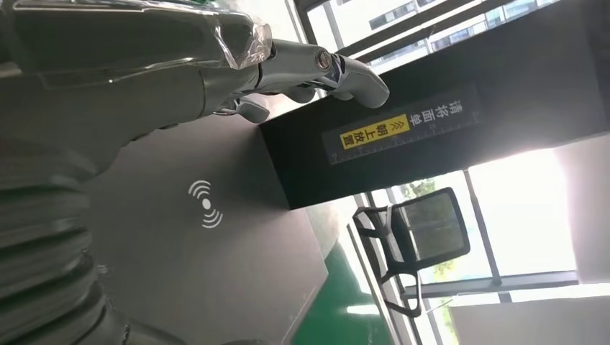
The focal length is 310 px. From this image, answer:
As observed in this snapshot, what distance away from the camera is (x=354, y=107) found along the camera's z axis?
370 millimetres

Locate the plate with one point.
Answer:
[216, 251]
